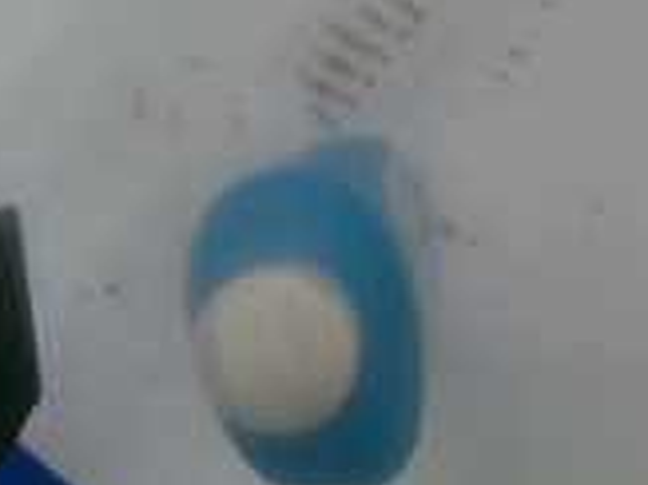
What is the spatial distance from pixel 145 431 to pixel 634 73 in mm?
253

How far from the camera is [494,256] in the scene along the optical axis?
0.349 metres

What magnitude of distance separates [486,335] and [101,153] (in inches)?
7.03

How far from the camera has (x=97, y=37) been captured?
0.360 m

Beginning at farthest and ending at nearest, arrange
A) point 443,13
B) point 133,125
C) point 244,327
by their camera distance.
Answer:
point 133,125
point 443,13
point 244,327

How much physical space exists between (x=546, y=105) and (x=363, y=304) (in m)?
0.187

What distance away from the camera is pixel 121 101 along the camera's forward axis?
36.2 cm

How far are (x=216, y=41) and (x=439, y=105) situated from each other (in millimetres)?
95

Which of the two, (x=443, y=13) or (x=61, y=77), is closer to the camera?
(x=443, y=13)

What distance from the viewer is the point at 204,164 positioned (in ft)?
1.185

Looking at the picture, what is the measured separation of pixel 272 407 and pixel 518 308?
20.3 cm

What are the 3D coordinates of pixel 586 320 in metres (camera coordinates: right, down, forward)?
(0.105, 0.031, 0.348)

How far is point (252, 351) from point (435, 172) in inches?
7.82

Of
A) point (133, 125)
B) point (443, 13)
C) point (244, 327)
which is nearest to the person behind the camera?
point (244, 327)

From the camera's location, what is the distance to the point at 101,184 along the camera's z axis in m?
0.369

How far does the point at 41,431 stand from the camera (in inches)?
15.33

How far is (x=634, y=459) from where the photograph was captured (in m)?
0.353

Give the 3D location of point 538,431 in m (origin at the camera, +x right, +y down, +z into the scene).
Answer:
(0.088, 0.077, 0.357)

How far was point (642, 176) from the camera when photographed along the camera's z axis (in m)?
0.336

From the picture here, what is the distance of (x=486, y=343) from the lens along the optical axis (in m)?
0.355

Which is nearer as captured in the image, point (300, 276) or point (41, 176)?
point (300, 276)

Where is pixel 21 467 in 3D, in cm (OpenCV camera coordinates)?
(-13.1, 9.7, 38.1)

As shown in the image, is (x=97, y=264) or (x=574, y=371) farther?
(x=97, y=264)
